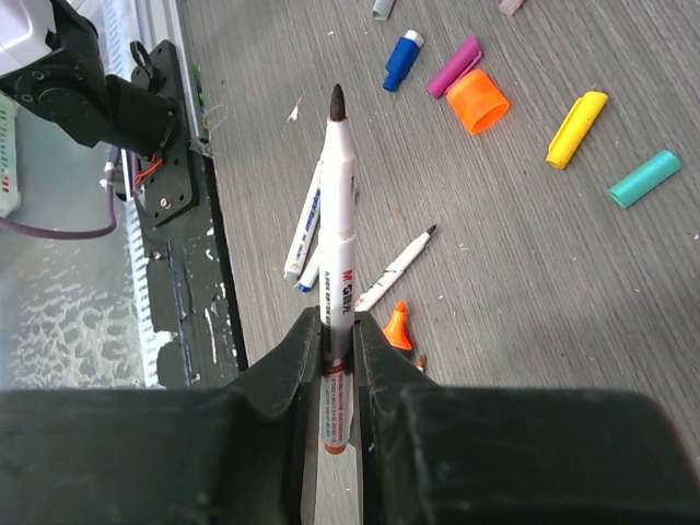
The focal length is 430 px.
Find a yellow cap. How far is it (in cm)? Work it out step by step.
Location: (586, 108)
Opposite edges: (551, 164), (596, 92)
Size in the image = sqrt((596 - 551)^2 + (164 - 92)^2) = 85 px
Actual size ≈ 4.3 cm
Distance from the camera = focal length * actual size / size in the image = 430 * 4.3 / 85 = 21.8 cm
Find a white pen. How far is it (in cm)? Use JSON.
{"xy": [336, 234], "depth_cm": 10.8}
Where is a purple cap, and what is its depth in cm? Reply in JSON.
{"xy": [470, 54], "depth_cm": 26.8}
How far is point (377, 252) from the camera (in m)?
0.30
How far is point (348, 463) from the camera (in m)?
0.29
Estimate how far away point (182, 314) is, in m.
0.40
